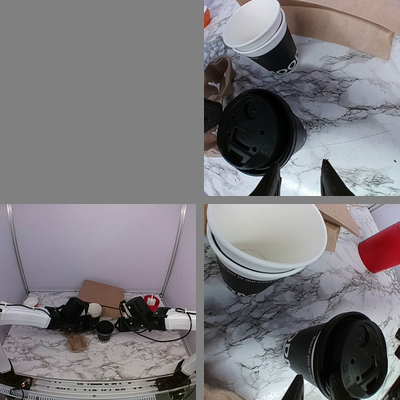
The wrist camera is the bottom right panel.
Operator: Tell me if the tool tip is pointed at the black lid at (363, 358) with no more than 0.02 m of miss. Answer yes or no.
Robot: No
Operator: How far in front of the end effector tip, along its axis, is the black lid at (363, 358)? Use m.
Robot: 0.018 m
